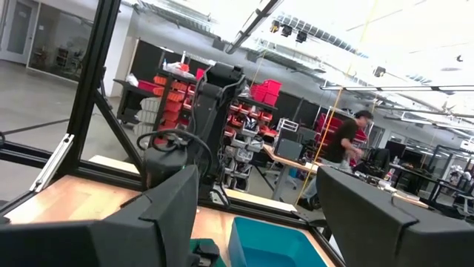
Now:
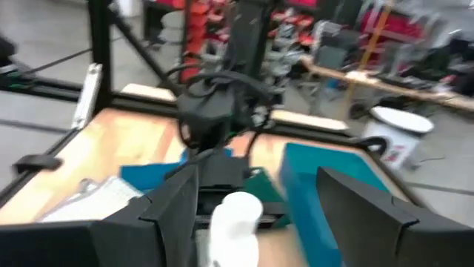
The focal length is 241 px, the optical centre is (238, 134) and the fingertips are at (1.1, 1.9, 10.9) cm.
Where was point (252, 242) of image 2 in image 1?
out of view
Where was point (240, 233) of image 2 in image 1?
out of view
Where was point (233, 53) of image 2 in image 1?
[193, 128]
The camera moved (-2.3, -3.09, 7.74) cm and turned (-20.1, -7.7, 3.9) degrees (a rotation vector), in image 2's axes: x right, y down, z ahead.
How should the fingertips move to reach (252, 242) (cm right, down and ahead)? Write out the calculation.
Match in image 1: out of view, so can't triangulate
Depth by eye ≈ 17.2 cm
Right of the camera = (x - centre x) · depth / focal length = (252 - 238) · 17.2 / 241 = 1.0 cm
Down from the camera = (y - centre y) · depth / focal length = (242 - 134) · 17.2 / 241 = 7.7 cm
From the fingertips = (right, down, depth) - fingertips = (1.0, 7.7, 17.2) - (1.1, 1.9, 10.9) = (-0.1, 5.8, 6.3) cm
Would closing now pinch that exact spot? no
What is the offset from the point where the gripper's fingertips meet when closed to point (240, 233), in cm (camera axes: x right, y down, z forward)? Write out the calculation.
Match in image 1: out of view, so can't triangulate
Depth by eye ≈ 16.4 cm
Right of the camera = (x - centre x) · depth / focal length = (240 - 238) · 16.4 / 241 = 0.1 cm
Down from the camera = (y - centre y) · depth / focal length = (233 - 134) · 16.4 / 241 = 6.7 cm
From the fingertips = (right, down, depth) - fingertips = (0.1, 6.7, 16.4) - (1.1, 1.9, 10.9) = (-1.0, 4.8, 5.5) cm
Would closing now pinch that exact spot? no
